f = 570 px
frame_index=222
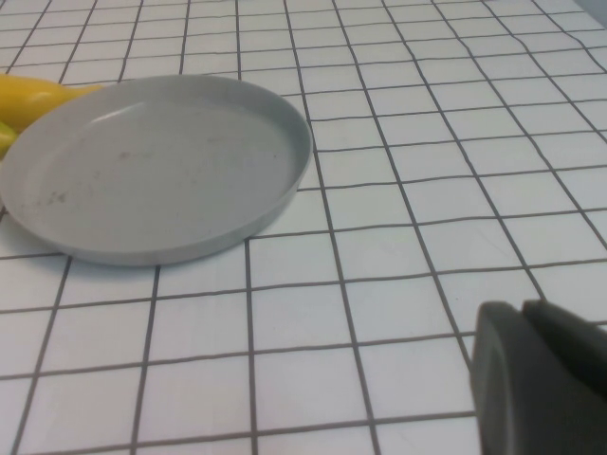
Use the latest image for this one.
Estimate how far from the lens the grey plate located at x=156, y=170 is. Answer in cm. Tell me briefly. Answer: I'd say 37 cm.
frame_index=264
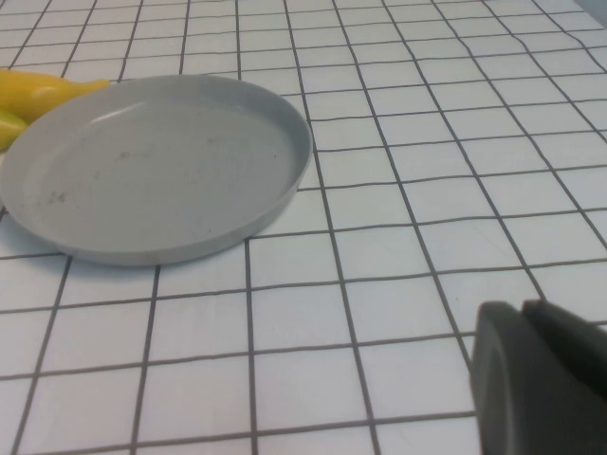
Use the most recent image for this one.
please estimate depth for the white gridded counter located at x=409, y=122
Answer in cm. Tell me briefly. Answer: It's roughly 42 cm from the lens.
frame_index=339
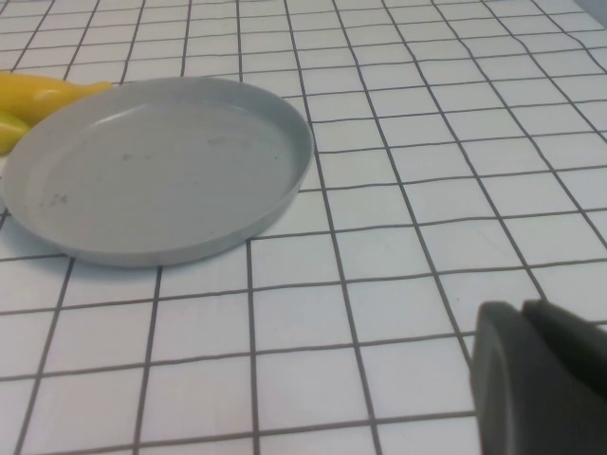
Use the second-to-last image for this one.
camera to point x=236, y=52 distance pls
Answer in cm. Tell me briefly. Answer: Point x=236, y=52 sits about 51 cm away.
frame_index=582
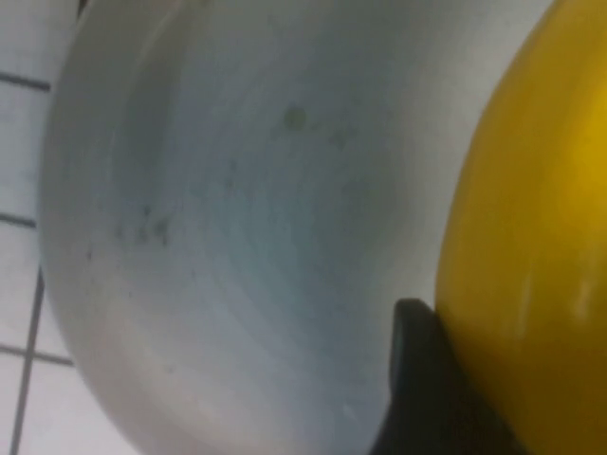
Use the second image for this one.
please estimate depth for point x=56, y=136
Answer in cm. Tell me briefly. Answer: Estimated at 39 cm.
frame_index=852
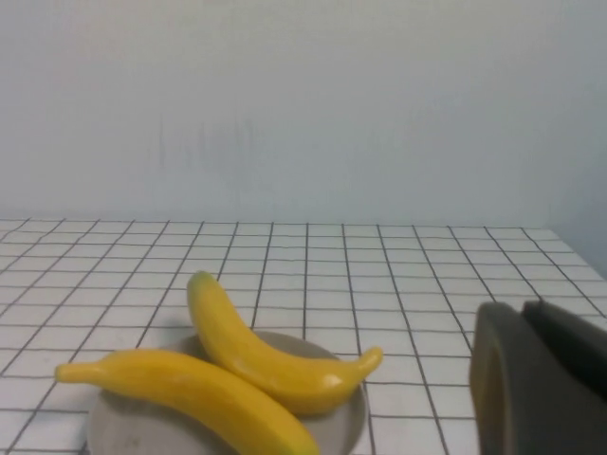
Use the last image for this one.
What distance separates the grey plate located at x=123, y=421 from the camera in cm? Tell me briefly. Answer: Depth: 41 cm.
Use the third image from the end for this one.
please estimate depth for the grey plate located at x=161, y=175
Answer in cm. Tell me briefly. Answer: It's 37 cm away.
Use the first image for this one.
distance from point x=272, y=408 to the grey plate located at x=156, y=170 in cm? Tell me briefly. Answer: I get 19 cm.
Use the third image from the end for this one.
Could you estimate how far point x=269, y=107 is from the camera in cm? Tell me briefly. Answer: 41 cm.
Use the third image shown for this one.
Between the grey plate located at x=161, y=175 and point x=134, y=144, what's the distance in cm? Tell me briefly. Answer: Somewhere around 4 cm.
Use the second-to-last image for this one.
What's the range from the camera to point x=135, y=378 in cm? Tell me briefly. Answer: Approximately 18 cm.
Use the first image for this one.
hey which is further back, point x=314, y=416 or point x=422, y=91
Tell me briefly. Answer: That's point x=422, y=91.
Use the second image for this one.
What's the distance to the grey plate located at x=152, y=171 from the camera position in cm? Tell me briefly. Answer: It's roughly 37 cm from the lens.
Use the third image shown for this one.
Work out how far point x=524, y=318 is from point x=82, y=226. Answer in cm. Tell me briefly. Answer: My estimate is 29 cm.
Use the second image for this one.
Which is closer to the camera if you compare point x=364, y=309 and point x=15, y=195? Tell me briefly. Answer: Point x=364, y=309, by the look of it.
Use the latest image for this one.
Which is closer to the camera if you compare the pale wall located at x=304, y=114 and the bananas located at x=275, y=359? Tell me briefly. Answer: The bananas sits closer.
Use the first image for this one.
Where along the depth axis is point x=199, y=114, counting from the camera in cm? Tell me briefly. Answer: It's about 42 cm away.
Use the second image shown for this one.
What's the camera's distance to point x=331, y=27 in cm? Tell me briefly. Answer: That's 54 cm.
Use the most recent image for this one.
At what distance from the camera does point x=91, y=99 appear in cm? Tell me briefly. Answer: Looks like 71 cm.
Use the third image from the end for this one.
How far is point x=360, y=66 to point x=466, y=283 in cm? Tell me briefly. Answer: approx 25 cm
